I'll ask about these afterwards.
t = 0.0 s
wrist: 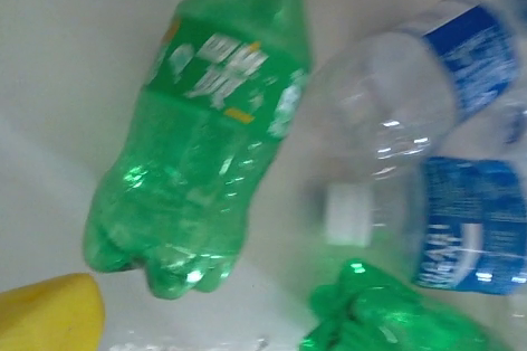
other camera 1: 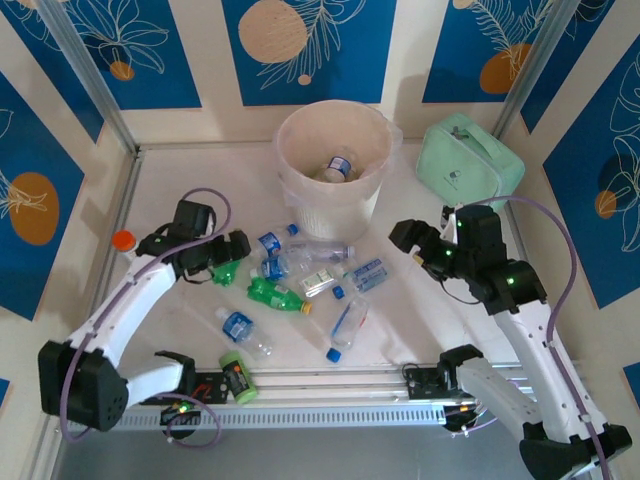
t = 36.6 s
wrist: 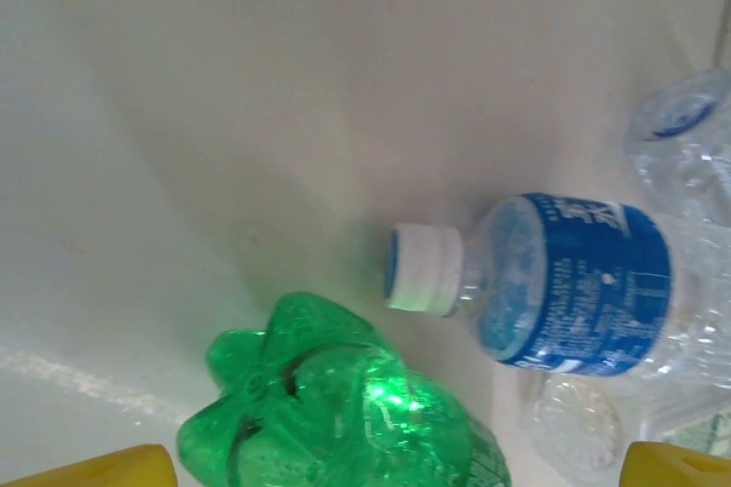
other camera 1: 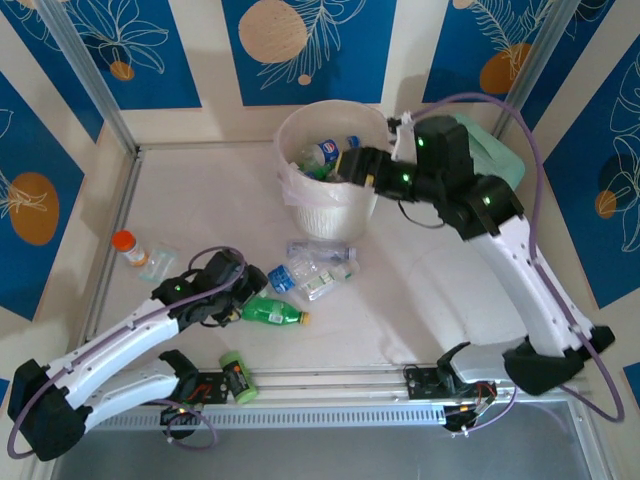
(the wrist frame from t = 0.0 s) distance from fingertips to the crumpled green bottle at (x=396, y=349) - 0.109 meters
